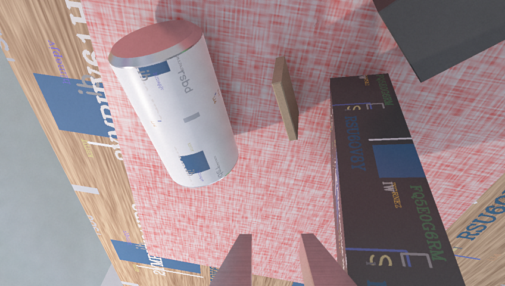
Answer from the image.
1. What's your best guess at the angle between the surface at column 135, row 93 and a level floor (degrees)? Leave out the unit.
19
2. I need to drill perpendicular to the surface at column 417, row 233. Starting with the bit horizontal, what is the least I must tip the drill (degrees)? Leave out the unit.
0
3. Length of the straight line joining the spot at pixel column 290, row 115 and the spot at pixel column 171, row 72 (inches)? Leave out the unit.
4
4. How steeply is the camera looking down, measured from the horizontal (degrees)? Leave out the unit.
47
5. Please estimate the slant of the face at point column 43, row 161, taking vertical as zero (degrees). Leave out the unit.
0
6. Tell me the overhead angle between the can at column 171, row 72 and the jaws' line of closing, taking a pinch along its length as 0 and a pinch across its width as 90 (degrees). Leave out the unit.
80
